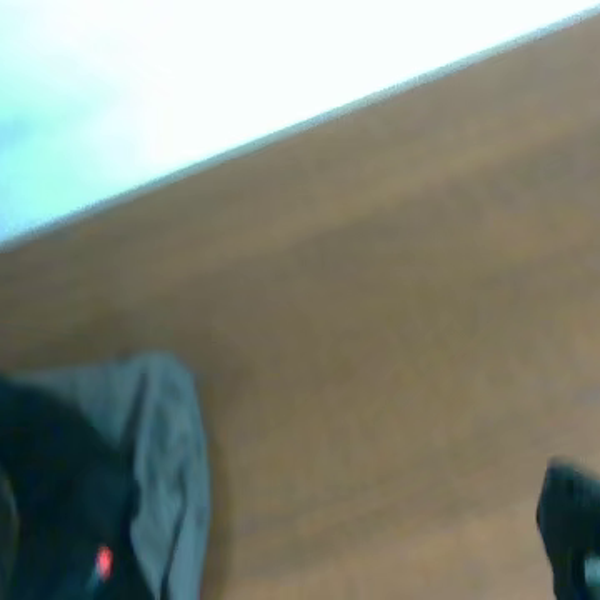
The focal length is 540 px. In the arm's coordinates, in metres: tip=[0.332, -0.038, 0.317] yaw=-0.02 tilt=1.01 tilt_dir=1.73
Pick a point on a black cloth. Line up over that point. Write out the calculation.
Black cloth: at (85, 494)
Spot straight below the gripper: (404, 582)
Gap right in the image ≈ -0.207 m
Gap up in the image ≈ 0.051 m
Image right, in the arm's axes = (cos(yaw), sin(yaw)) = (cos(-0.02), sin(-0.02)) = (1.000, -0.020)
Image up, in the arm's axes = (-sin(yaw), cos(yaw)) = (0.020, 1.000)
Move = gap right × image right + gap up × image up = -0.207 × (1.000, -0.020) + 0.051 × (0.020, 1.000) = (-0.206, 0.055) m
Target = tip + move = (0.332, -0.038) + (-0.206, 0.055) = (0.126, 0.017) m
Distance to move = √((-0.206)² + 0.055²) = 0.213 m
Already lined up (within 0.02 m)? 0.213 ≥ 0.02, so no
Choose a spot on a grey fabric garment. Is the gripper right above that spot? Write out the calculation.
Grey fabric garment: at (134, 392)
Spot straight below the gripper: (404, 582)
Gap right in the image ≈ -0.200 m
Gap up in the image ≈ 0.136 m
Image right, in the arm's axes = (cos(yaw), sin(yaw)) = (cos(-0.02), sin(-0.02)) = (1.000, -0.020)
Image up, in the arm's axes = (-sin(yaw), cos(yaw)) = (0.020, 1.000)
Move = gap right × image right + gap up × image up = -0.200 × (1.000, -0.020) + 0.136 × (0.020, 1.000) = (-0.197, 0.140) m
Target = tip + move = (0.332, -0.038) + (-0.197, 0.140) = (0.135, 0.102) m
Distance to move = √((-0.197)² + 0.140²) = 0.242 m
Lined up (within 0.02 m)? 0.242 ≥ 0.02, so no
